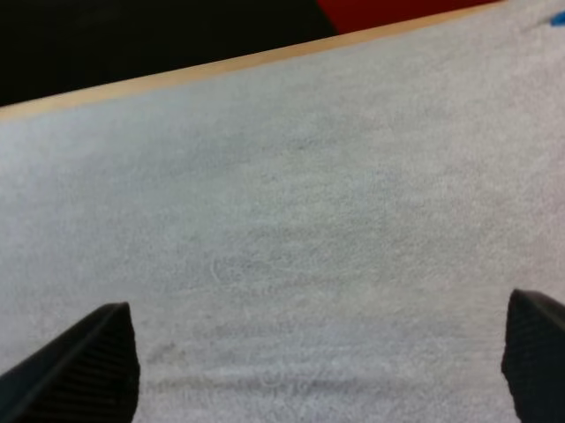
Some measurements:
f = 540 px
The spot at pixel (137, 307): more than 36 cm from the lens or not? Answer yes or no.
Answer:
yes
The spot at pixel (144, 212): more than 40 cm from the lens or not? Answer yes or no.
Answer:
yes
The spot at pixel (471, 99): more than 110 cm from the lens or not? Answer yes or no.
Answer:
no
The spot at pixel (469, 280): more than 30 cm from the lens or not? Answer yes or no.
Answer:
yes
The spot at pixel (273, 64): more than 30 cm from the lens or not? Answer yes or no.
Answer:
yes
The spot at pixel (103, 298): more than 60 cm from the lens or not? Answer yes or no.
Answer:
no
